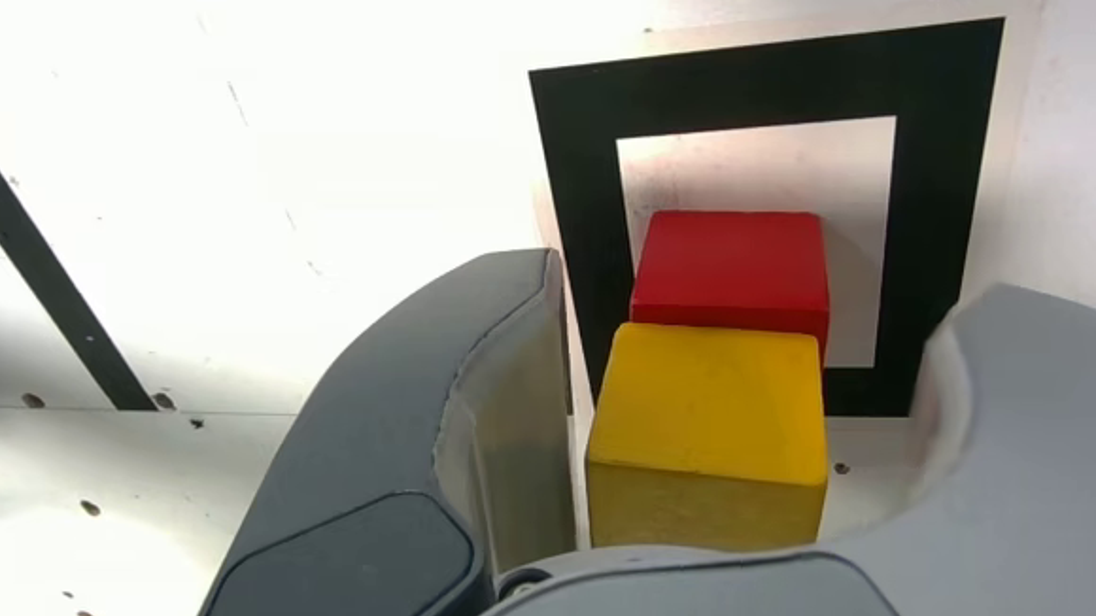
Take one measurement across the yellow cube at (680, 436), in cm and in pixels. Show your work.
Actual span ≈ 3.9 cm
Endpoints: (592, 433), (825, 442)
Apparent span = √((825 − 592)² + (442 − 433)²) = 233 px
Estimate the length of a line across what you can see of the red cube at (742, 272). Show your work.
Actual span ≈ 4.1 cm
Endpoints: (644, 251), (826, 290)
Apparent span = √((826 − 644)² + (290 − 251)²) = 186 px
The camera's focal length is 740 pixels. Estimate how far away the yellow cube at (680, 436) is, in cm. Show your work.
Depth = focal length × actual span / apparent span = 740 × 3.9 / 233 = 12.4 cm
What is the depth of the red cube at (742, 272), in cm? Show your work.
Depth = focal length × actual span / apparent span = 740 × 4.1 / 186 = 16.3 cm
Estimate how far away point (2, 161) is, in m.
0.22
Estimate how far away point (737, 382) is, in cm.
13.5
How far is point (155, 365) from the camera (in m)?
0.26
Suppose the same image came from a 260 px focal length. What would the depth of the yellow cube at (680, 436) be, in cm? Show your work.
Depth = focal length × actual span / apparent span = 260 × 3.9 / 233 = 4.4 cm
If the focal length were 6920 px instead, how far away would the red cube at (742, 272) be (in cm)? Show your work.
Depth = focal length × actual span / apparent span = 6920 × 4.1 / 186 = 152.5 cm
